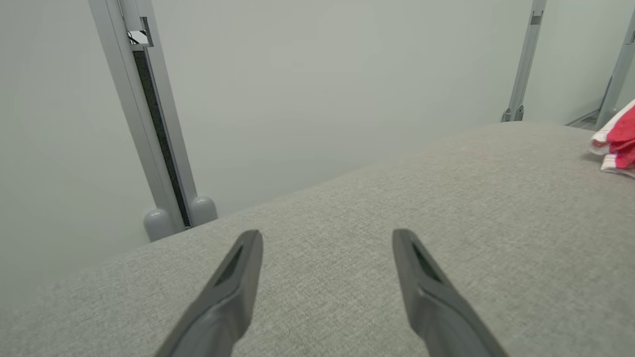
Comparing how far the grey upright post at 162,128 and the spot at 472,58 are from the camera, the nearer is the grey upright post at 162,128.
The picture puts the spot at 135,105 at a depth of 47 cm.
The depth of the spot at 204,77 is 51 cm.
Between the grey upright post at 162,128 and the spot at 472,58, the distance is 75 cm.
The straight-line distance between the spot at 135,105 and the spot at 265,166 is 23 cm.
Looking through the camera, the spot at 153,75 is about 47 cm away.
